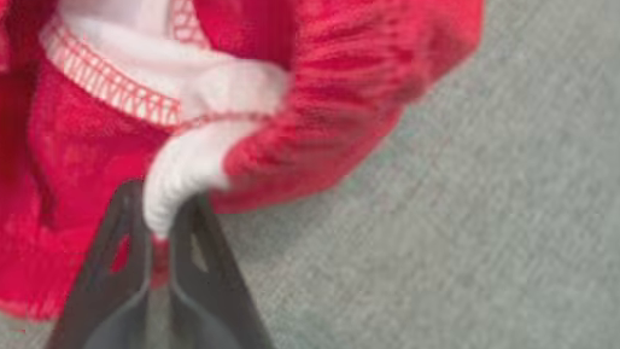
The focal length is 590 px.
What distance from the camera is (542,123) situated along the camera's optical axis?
0.506 feet

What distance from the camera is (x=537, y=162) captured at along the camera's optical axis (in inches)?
6.00

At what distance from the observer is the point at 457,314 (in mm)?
141

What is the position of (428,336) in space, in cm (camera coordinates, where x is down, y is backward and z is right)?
(3.5, -13.8, 2.4)

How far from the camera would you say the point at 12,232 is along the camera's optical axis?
0.371 ft

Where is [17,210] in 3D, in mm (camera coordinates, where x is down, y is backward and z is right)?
(8, -114, -60)

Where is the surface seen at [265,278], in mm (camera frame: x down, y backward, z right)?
(22, -130, -9)

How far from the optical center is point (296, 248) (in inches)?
5.24

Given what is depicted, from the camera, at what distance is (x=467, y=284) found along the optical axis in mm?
143

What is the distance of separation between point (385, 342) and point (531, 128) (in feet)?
0.198

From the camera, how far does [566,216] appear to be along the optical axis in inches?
6.00

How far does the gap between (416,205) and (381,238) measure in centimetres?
1.1

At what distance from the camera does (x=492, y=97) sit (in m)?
0.152

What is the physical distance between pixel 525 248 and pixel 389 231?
31 millimetres

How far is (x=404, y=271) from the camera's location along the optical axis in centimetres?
14.0
